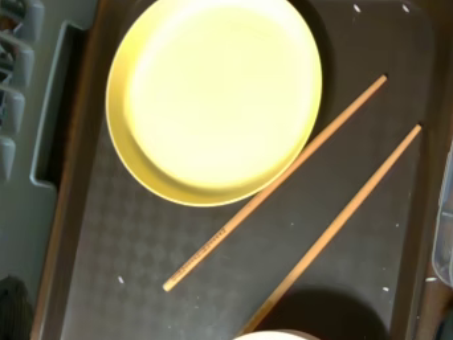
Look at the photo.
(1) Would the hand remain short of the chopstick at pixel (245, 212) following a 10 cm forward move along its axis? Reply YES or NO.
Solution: YES
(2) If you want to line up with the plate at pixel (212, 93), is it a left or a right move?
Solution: My answer: left.
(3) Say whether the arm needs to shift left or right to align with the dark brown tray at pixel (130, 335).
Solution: Easy: left.
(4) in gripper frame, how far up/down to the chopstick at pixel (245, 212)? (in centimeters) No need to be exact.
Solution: Move the gripper 11 cm down.
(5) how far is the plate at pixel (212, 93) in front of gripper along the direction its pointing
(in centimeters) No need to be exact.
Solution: Roughly 28 cm ahead of the tips.
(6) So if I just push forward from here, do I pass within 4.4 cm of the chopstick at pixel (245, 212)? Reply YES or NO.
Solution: NO
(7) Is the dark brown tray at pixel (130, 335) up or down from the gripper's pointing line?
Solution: Move down.
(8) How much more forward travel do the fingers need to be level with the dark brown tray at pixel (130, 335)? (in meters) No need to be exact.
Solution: Looks like 0.20 m.
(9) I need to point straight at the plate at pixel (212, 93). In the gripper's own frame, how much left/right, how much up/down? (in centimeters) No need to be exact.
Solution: Go 2 cm left and 3 cm down.
